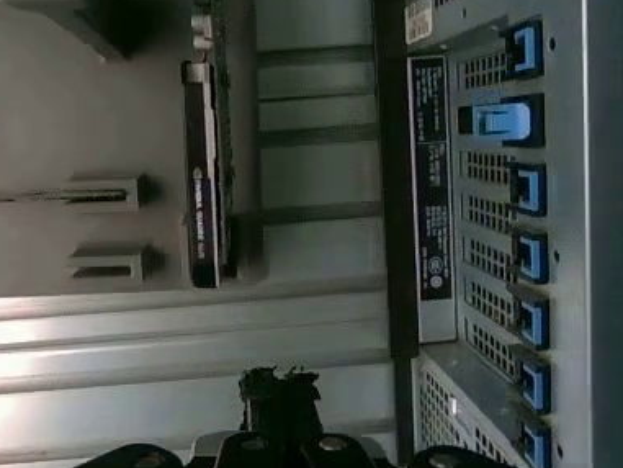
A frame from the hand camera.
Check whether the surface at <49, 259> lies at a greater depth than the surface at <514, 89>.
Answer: yes
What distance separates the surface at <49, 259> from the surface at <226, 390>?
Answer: 11.6 centimeters
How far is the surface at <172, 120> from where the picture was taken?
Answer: 31.4 centimeters
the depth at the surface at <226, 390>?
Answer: 34.5 centimeters
